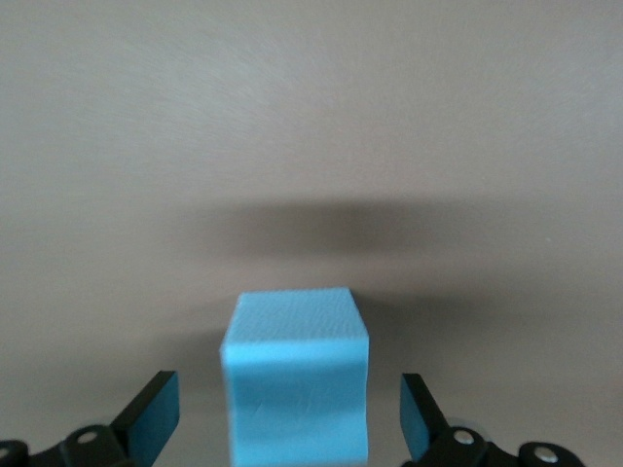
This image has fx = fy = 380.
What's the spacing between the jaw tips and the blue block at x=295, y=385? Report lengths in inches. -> 0.9
